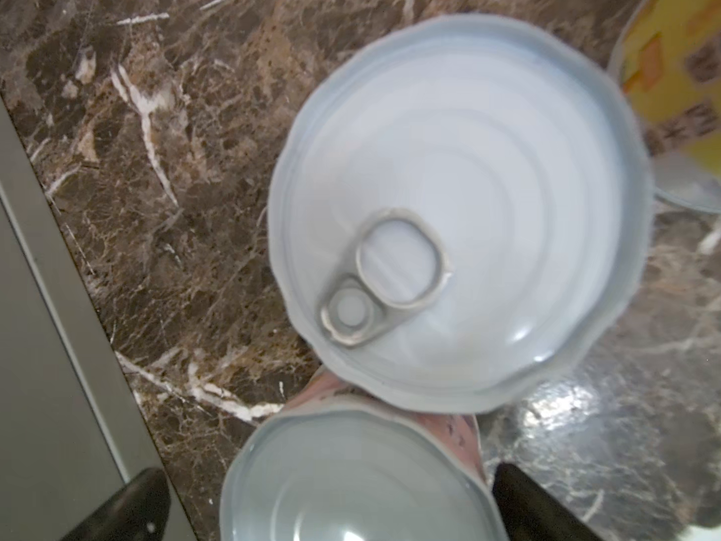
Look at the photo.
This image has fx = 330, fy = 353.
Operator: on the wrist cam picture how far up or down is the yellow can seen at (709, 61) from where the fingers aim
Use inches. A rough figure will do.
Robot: 4 inches up
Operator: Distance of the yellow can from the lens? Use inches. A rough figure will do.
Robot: 3 inches
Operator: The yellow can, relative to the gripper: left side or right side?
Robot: right
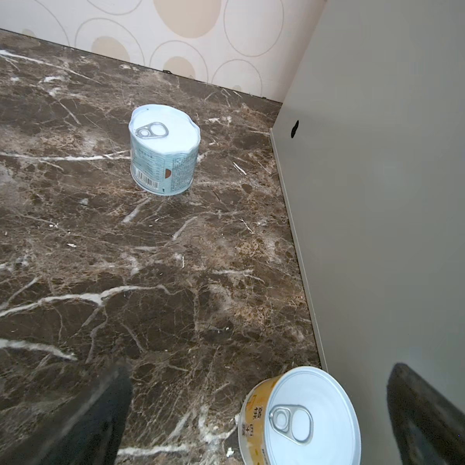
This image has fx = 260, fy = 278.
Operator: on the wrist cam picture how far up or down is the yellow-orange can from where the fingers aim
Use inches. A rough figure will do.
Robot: 4 inches down
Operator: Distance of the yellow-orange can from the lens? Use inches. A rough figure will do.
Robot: 7 inches
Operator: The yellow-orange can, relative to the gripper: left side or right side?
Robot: right
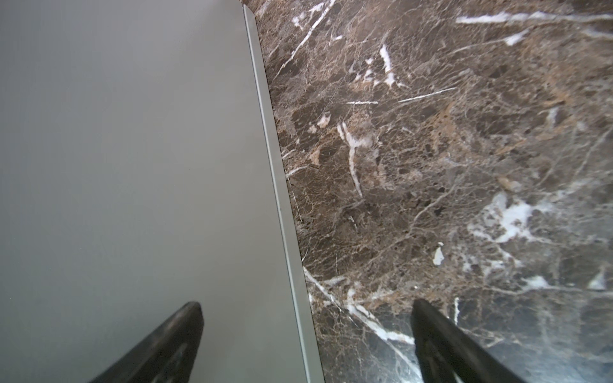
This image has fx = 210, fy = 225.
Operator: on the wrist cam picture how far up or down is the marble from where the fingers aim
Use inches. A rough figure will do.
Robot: 3 inches up
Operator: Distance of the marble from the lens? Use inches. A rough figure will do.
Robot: 6 inches
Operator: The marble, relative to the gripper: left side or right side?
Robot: right
